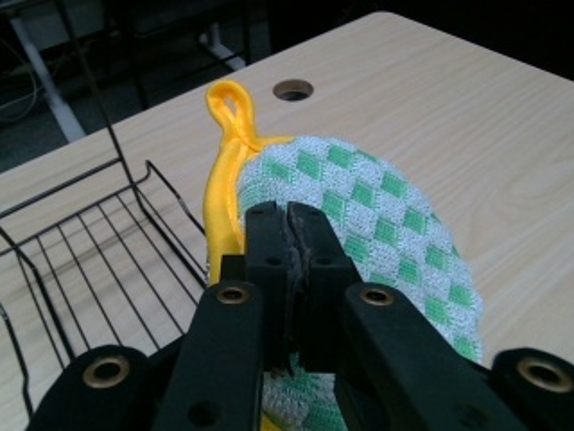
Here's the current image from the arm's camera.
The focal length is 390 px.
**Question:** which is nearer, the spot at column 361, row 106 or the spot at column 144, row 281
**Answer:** the spot at column 144, row 281

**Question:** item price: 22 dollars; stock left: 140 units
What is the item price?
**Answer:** The item price is 22 dollars.

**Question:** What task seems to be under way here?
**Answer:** Picking up or placing a cloth item

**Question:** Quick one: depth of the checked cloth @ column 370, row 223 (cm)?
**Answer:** 14.3 cm

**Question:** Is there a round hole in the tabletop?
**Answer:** Yes, there is.

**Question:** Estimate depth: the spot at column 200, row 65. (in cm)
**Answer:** 173.3 cm

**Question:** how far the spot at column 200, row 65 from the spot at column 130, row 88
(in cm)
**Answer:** 33.0 cm

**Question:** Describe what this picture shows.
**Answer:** A black gripper is over a green and white checked pad with yellow trim and a loop, next to a black wire rack on a light wooden table.

